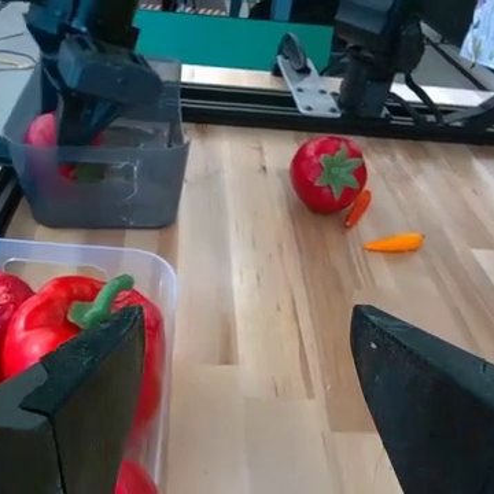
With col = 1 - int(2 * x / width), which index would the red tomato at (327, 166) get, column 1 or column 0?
column 0
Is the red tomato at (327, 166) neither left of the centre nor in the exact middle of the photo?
yes
